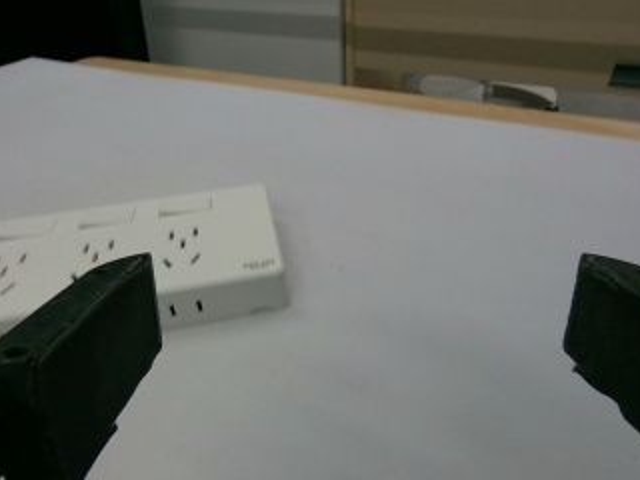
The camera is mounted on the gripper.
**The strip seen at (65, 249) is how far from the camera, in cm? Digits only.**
22.5

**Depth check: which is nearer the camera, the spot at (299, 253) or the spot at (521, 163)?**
spot at (299, 253)

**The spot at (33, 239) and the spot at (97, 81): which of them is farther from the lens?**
spot at (97, 81)

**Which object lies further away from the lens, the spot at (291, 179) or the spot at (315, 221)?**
spot at (291, 179)

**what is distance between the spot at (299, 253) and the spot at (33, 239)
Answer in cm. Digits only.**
14.4

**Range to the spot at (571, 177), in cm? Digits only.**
30.5

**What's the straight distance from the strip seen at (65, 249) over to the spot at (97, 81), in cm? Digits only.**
40.2

